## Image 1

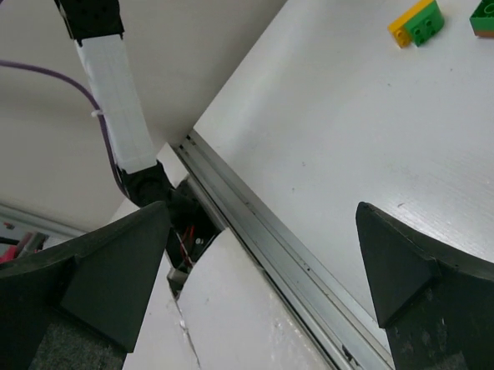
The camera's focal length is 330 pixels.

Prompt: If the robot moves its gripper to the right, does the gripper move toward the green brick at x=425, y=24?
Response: yes

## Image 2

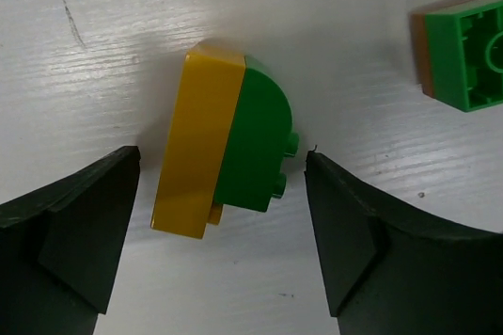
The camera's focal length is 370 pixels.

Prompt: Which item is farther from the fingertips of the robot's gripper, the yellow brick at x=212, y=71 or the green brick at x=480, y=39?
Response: green brick

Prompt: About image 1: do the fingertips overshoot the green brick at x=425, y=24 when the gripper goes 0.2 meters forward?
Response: no

